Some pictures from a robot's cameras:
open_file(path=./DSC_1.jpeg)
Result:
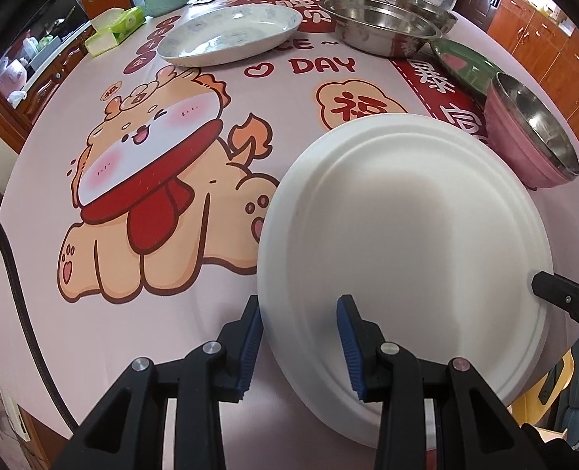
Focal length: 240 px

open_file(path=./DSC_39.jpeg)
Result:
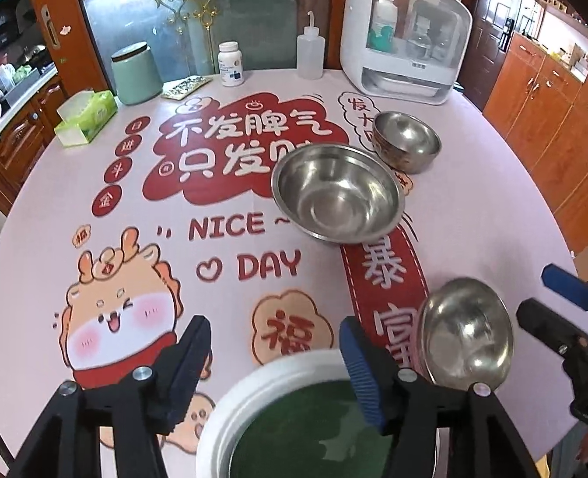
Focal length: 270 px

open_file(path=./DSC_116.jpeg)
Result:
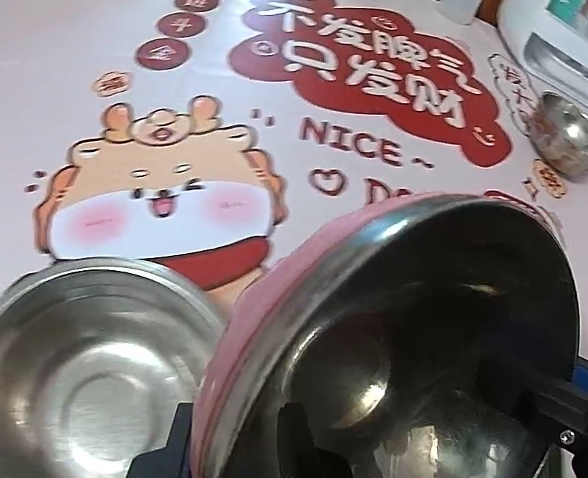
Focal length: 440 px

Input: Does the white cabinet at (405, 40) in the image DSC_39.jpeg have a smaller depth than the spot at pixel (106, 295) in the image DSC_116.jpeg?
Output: No.
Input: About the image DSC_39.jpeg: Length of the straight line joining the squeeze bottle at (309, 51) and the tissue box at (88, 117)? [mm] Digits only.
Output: 492
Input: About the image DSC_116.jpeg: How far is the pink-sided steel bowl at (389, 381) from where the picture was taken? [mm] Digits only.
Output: 145
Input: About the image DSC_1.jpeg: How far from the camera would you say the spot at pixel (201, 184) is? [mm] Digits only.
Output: 158
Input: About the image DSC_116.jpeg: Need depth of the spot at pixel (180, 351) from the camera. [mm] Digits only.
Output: 228
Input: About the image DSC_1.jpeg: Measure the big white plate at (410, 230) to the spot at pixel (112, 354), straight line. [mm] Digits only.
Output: 216
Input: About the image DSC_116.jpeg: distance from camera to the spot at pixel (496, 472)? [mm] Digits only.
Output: 129
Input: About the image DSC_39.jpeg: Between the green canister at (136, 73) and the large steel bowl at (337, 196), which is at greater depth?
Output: green canister
